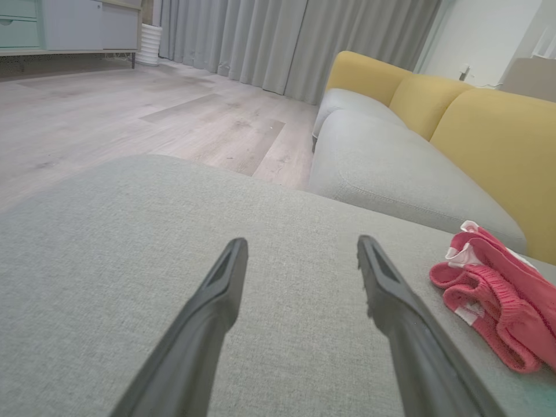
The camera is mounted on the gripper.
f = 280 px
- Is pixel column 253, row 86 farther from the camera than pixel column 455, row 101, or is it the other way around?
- pixel column 253, row 86
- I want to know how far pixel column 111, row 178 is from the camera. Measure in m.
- roughly 0.39m
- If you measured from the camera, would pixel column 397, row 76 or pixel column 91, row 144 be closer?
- pixel column 91, row 144
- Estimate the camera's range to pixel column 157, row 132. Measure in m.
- roughly 1.55m
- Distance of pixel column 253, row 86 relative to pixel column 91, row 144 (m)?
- roughly 2.78m
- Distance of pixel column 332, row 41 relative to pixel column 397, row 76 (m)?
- roughly 1.19m
